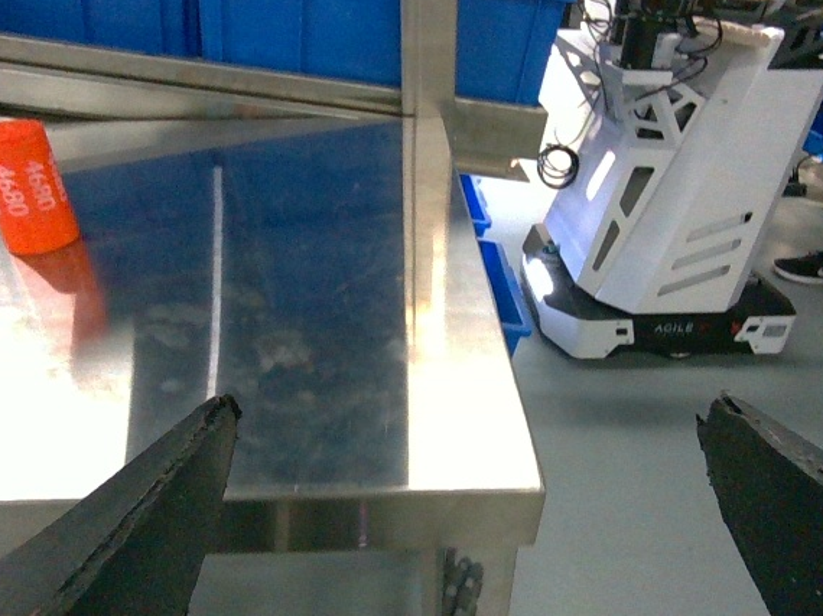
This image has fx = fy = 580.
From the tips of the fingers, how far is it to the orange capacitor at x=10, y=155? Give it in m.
0.393

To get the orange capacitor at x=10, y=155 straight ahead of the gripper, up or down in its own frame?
down

